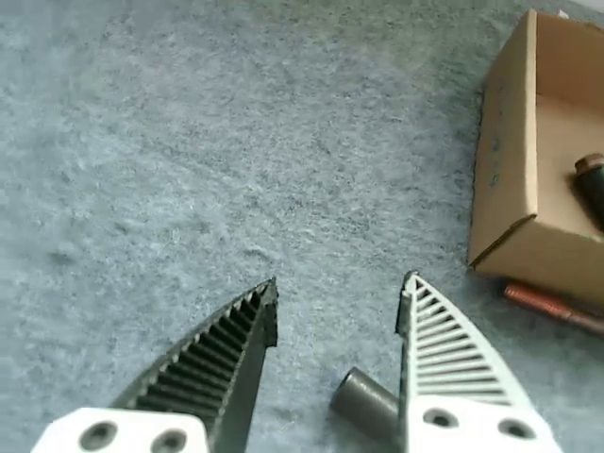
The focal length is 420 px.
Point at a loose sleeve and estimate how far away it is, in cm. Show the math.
Position in the image: (362, 401)
Opposite edges: (357, 426), (384, 388)
Span in pixels = √((384 - 357)² + (426 - 388)²) = 47 px
Real span ≈ 1.7 cm
Depth = focal length × real span / span in pixels = 420 × 1.7 / 47 = 15.2 cm
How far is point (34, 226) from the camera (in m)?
0.195
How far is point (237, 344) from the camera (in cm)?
10.4
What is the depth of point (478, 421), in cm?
7.8
